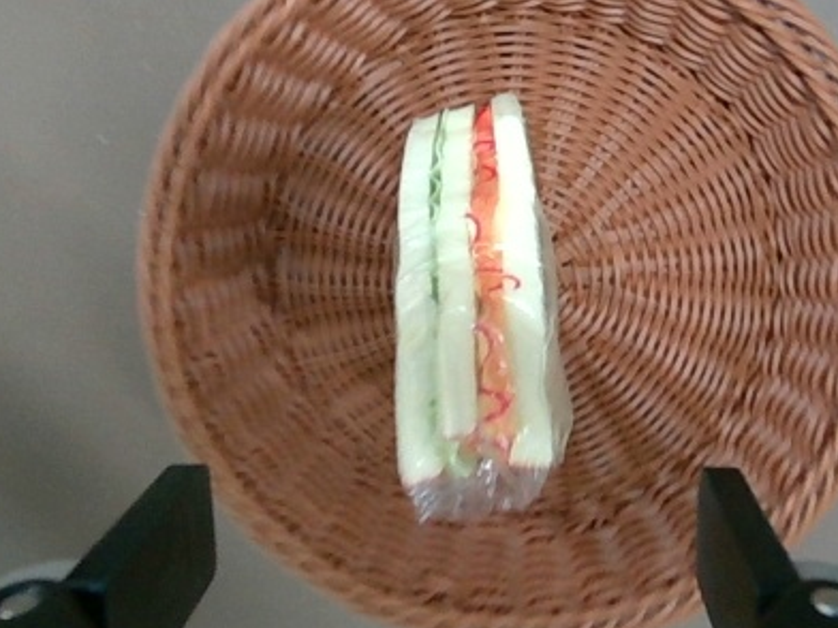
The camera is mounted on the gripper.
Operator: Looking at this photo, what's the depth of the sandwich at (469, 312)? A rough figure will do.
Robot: about 27 cm
